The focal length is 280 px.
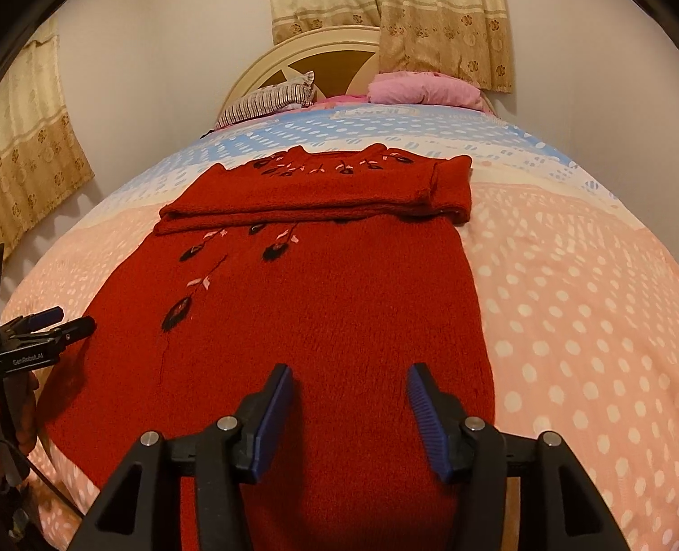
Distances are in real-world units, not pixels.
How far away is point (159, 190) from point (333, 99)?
129.7cm

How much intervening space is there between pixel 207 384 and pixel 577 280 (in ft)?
0.834

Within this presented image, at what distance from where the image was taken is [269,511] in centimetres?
7.5

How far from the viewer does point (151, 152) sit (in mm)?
1724

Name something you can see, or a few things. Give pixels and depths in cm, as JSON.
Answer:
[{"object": "sweater", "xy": [323, 304], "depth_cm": 15.6}]

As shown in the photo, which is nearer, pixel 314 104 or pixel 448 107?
pixel 448 107

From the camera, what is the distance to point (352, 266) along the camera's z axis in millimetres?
180

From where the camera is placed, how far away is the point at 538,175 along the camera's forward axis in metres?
0.331

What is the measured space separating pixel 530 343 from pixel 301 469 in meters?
0.129

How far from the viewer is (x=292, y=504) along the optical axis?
0.077m

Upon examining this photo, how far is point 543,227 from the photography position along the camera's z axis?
8.37 inches

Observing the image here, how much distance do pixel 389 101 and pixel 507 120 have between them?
96.6 cm

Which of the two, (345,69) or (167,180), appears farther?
(345,69)

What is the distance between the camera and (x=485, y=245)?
19.1cm

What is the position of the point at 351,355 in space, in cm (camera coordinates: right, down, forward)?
(0.5, 3.7, 12.6)

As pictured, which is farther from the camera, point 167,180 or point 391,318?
point 167,180

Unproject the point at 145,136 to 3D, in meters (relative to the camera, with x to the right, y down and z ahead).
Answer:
(-1.562, -1.159, 1.616)

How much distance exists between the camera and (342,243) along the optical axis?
20.7 centimetres
